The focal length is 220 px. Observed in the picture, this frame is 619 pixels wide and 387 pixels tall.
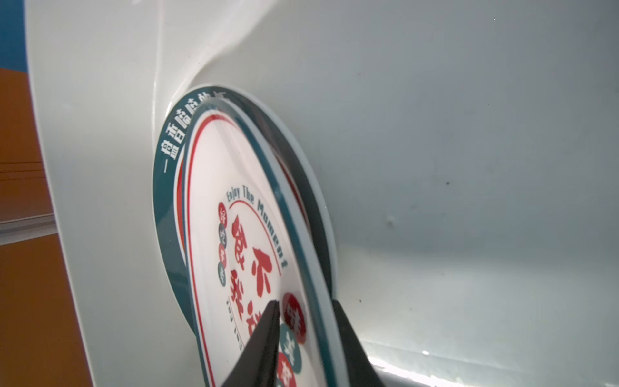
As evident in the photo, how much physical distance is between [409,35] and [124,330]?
275 mm

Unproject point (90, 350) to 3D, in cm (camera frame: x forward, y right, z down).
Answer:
(17.1, -16.6, 12.0)

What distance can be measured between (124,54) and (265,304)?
0.172m

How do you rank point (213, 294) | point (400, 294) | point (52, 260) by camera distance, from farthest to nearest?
1. point (52, 260)
2. point (213, 294)
3. point (400, 294)

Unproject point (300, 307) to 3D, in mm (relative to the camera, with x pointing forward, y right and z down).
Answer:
(81, -1, 42)

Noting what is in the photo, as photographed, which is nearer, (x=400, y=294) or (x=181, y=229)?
(x=400, y=294)

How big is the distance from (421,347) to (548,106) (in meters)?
0.103

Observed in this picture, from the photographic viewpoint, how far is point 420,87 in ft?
0.275

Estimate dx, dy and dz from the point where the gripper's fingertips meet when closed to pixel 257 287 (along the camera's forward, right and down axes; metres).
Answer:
(0.022, -0.023, 0.000)

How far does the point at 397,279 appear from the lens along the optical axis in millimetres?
105

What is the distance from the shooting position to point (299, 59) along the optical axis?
108 millimetres

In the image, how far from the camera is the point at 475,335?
8.9 centimetres

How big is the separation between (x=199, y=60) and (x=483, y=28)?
0.157 metres

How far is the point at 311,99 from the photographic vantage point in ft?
0.362

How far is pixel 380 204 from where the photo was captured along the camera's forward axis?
103 mm

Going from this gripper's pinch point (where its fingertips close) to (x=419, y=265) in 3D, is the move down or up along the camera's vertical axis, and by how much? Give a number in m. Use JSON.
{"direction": "up", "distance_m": 0.018}

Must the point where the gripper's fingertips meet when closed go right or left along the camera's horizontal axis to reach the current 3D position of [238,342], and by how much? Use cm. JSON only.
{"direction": "left", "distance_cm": 4.2}

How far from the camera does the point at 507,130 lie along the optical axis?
0.071m

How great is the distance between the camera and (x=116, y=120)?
177mm

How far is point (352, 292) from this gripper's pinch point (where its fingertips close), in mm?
39

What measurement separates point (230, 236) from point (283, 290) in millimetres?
59

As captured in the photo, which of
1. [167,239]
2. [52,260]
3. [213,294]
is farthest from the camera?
[52,260]

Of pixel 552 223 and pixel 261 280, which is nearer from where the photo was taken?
pixel 552 223

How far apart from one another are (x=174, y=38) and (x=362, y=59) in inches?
4.75

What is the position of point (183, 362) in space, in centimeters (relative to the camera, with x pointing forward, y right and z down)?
(20.4, -11.1, 15.4)

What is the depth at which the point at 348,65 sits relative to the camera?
0.097m

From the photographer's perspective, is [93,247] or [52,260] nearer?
[93,247]
